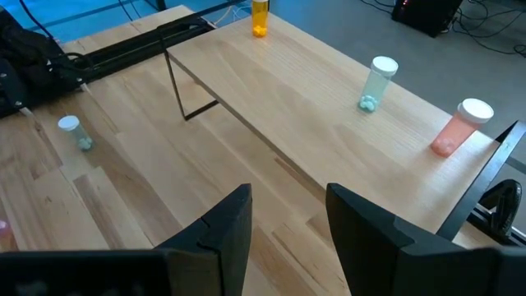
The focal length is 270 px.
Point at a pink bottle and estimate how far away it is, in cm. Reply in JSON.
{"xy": [473, 114], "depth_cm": 24.1}
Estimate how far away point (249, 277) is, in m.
0.342
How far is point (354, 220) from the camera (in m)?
0.079
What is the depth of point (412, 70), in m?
2.055
